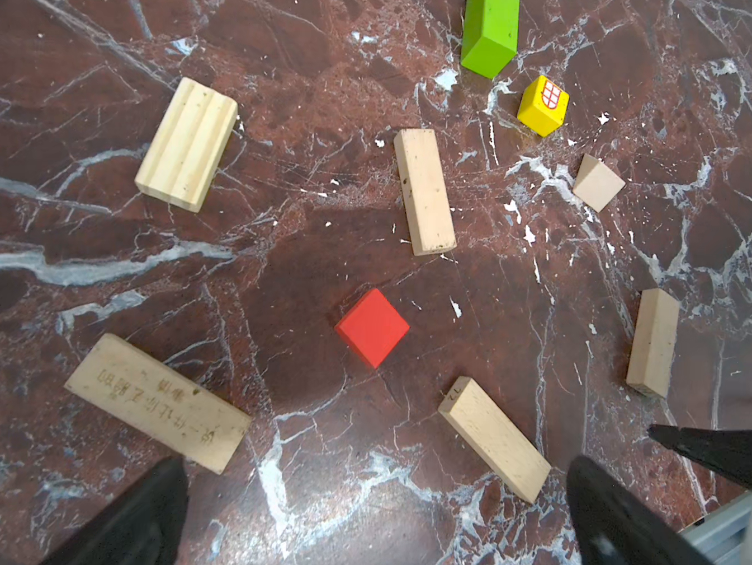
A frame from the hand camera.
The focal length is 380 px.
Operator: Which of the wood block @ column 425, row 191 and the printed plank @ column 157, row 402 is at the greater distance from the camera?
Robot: wood block
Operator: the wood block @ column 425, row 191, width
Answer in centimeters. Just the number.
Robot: 2.9
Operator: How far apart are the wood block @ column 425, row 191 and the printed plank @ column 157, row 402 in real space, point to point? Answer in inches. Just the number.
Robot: 7.0
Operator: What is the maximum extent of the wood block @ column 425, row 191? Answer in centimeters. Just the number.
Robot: 7.7
